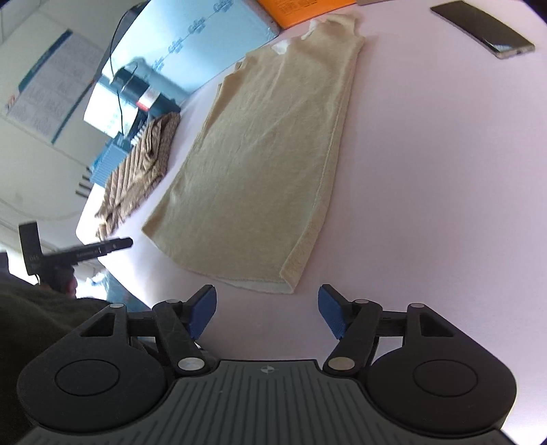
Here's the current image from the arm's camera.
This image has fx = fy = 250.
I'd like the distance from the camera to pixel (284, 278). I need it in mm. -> about 193 millimetres
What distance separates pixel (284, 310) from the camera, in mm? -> about 192 millimetres
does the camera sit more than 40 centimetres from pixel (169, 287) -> no
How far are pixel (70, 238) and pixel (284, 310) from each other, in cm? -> about 247.2 centimetres
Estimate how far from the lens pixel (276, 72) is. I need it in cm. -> about 36.9 centimetres
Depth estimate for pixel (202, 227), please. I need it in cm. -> about 30.2 centimetres
